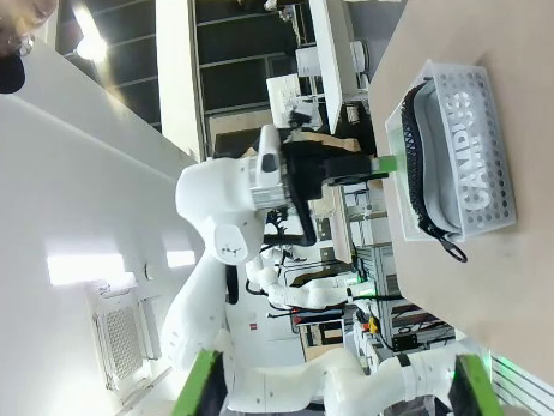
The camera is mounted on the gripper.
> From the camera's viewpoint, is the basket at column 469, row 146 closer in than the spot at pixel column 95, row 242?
yes
